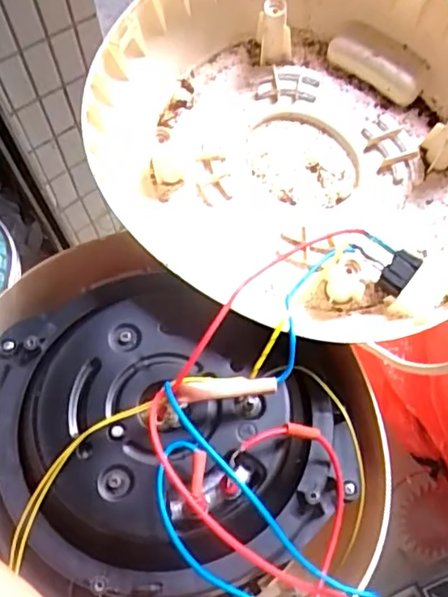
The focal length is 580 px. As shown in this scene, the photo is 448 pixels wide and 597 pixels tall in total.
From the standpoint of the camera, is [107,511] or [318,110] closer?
[107,511]

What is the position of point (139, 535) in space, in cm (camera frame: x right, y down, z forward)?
(-4.2, 11.8, 28.7)

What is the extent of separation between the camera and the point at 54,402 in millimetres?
315

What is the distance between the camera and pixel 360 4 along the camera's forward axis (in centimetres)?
39.8

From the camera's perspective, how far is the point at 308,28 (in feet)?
1.367

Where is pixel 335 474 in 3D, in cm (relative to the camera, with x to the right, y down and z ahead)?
(6.3, 9.9, 31.9)

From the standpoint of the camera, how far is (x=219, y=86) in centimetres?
41.1

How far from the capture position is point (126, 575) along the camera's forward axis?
29.3 cm

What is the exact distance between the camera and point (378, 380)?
1.525 feet

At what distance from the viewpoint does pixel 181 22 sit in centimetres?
40.5

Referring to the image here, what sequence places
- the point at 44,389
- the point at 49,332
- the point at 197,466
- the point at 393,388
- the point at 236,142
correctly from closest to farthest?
the point at 197,466 → the point at 44,389 → the point at 49,332 → the point at 236,142 → the point at 393,388

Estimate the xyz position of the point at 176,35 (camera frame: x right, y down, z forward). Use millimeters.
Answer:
(-32, -177, 405)

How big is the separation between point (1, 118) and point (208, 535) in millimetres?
979

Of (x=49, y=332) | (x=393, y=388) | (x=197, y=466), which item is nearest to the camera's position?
(x=197, y=466)

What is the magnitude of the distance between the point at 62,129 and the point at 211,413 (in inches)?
39.12

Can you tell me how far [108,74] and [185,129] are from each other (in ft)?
0.196

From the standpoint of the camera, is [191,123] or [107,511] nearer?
[107,511]

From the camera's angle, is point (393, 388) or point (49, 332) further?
point (393, 388)

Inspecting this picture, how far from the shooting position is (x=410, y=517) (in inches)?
20.65

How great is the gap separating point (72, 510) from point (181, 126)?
0.253 m

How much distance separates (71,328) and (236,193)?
0.138 m

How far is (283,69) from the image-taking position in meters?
0.405

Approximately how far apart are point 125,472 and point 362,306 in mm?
173
